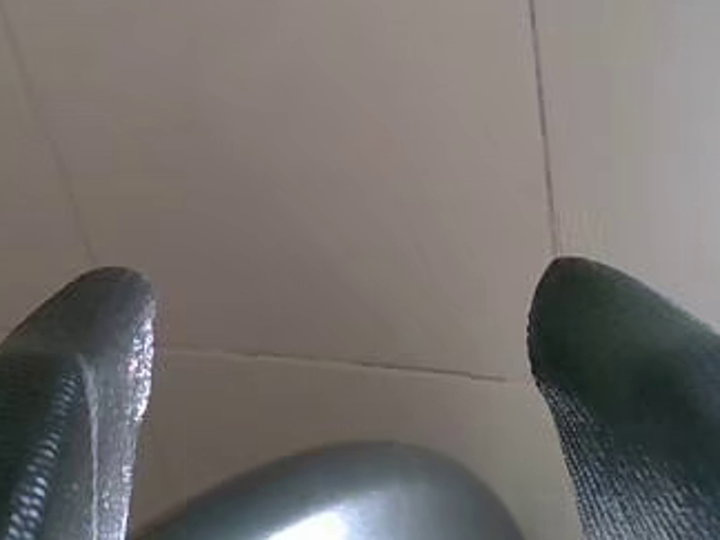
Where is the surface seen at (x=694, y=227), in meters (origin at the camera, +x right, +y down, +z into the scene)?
(0.121, -0.016, 0.345)

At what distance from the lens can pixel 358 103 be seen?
0.37 m

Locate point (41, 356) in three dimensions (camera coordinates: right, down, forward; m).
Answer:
(-0.027, 0.007, 0.073)

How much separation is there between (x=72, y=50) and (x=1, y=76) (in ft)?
0.17

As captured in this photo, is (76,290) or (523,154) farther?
(523,154)

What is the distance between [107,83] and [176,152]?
4.6 cm

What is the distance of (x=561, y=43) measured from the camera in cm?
32.6

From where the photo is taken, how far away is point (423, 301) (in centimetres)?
41.0

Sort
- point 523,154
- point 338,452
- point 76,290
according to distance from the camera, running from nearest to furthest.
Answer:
point 76,290, point 338,452, point 523,154

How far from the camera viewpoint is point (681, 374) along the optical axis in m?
0.08

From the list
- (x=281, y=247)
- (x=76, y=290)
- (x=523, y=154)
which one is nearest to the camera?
(x=76, y=290)

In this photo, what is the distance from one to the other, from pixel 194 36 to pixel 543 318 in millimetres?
313

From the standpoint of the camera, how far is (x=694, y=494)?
0.07 meters

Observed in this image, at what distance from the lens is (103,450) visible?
7.5cm

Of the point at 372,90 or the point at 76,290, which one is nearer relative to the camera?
the point at 76,290

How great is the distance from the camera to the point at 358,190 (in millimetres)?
394

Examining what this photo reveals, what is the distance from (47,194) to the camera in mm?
471

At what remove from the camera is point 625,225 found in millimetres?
355

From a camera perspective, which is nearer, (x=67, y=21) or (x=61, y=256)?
(x=67, y=21)

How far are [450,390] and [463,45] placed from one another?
0.546 feet

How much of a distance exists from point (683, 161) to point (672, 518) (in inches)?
11.05

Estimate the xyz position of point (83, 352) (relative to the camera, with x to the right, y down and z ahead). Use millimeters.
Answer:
(-23, 7, 74)

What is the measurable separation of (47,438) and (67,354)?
0.01 m
